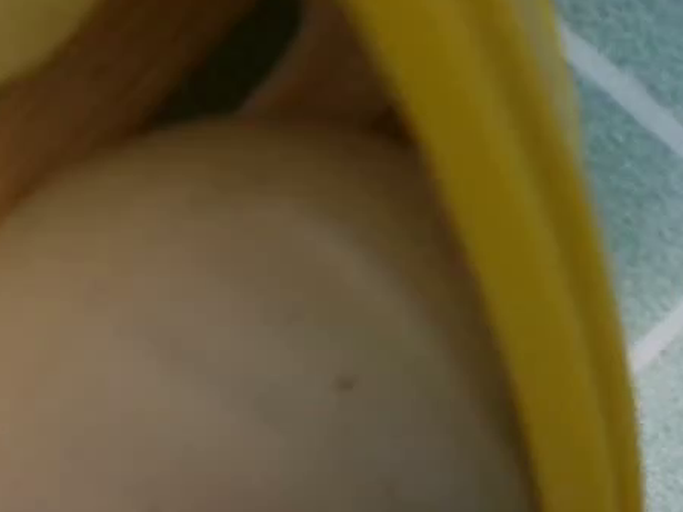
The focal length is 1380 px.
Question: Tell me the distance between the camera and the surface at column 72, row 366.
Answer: 93 mm

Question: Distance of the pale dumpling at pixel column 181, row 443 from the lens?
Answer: 92 mm

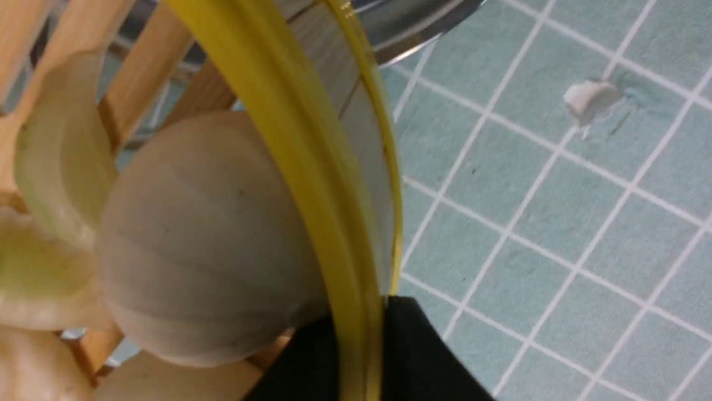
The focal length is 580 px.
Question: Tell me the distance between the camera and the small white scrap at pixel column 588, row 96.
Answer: 271 mm

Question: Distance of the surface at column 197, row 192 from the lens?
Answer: 88 mm

